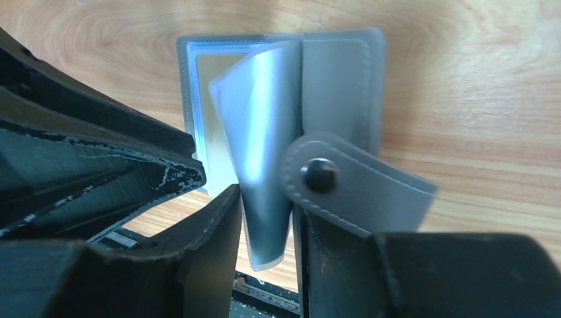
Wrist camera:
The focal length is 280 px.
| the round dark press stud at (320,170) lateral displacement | Right: 21 mm. |
